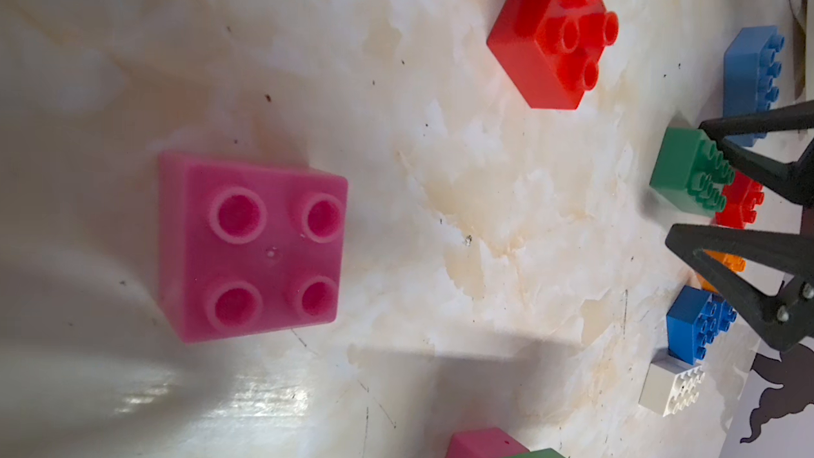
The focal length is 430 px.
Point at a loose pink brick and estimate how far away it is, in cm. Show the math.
Location: (247, 246)
Edge pixels: (240, 336), (254, 164)
Size in pixels = sqrt((254 - 240)^2 + (336 - 164)^2) = 173 px
Actual size ≈ 2.9 cm
Distance from the camera = focal length * actual size / size in pixels = 430 * 2.9 / 173 = 7.2 cm
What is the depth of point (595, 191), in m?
0.200
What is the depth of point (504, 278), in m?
0.169
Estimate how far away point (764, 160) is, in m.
0.262
